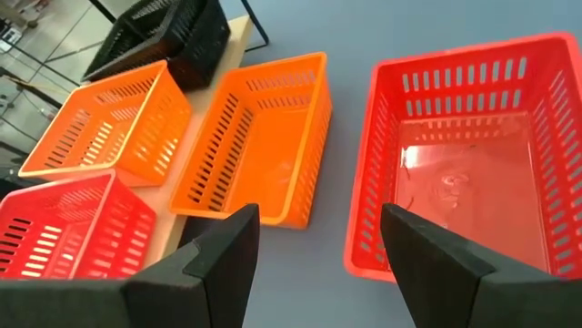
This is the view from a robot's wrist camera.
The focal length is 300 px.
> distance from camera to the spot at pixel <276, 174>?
27.3 centimeters
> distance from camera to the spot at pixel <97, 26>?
389.8 centimeters
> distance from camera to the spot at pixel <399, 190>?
21.5 centimeters
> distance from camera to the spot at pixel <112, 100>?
33.6 centimeters
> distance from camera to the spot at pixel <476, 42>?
25.6 centimeters
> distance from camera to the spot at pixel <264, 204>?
26.2 centimeters
